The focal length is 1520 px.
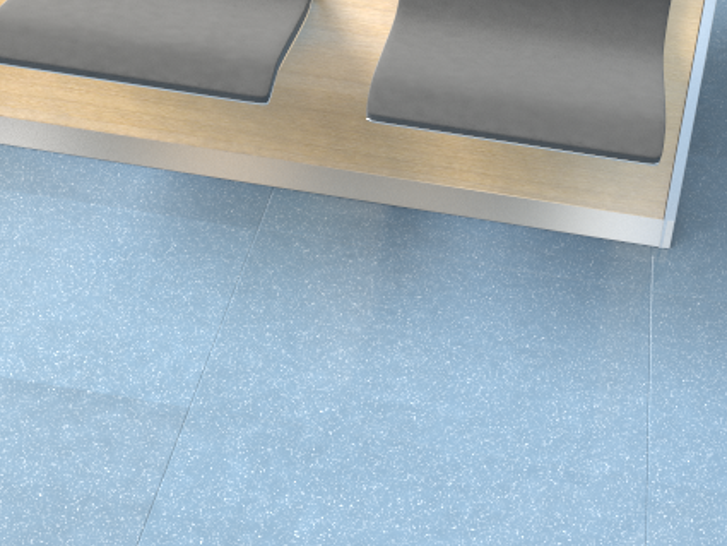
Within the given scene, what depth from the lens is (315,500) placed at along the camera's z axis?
2320 millimetres

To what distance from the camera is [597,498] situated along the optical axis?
7.74 feet

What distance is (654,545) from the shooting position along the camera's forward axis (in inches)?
90.3

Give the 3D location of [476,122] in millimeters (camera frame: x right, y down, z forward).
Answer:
(185, -246, 2467)

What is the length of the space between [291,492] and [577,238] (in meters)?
0.86

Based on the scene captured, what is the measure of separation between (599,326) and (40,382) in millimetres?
965

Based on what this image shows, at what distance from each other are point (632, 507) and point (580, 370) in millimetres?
314

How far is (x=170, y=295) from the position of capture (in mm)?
2676

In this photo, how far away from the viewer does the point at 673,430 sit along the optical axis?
2.49 m

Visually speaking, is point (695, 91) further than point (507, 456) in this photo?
Yes

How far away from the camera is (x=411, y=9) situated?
2754 millimetres

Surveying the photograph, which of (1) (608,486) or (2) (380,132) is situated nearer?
(1) (608,486)

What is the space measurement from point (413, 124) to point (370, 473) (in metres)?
0.57

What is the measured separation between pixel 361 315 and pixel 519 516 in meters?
0.51

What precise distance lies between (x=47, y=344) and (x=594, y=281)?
98 cm

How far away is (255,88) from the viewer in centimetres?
250

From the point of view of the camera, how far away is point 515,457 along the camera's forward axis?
2419 millimetres

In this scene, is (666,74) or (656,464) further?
(666,74)

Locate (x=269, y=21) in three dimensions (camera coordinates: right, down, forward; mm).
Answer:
(-165, -443, 2667)

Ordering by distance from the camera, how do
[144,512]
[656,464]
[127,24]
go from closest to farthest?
[144,512], [656,464], [127,24]

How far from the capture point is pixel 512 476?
7.83ft

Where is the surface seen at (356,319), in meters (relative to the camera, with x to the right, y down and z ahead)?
(-0.01, 0.08, 2.66)

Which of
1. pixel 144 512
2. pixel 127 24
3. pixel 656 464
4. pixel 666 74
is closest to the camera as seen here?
pixel 144 512
